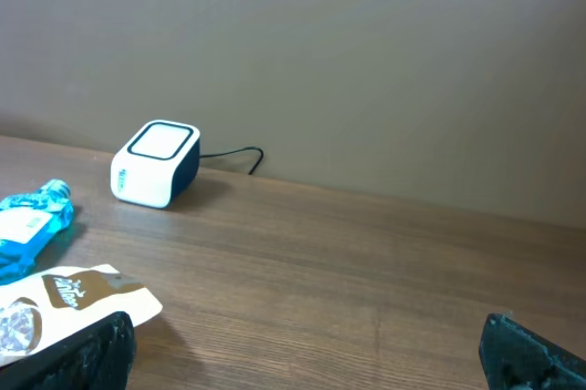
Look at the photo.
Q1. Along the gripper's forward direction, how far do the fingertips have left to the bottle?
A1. About 20.9 cm.

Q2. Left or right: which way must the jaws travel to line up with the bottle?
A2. Left.

